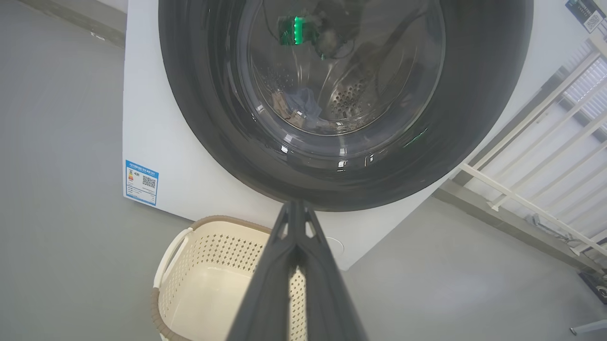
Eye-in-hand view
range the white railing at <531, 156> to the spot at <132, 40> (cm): 198.5
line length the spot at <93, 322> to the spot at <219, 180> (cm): 30.6
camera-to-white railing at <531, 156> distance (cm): 139.4
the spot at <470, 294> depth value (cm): 86.9
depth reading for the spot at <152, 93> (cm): 36.5
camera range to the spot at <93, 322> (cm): 35.0
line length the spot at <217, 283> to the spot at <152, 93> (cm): 39.3
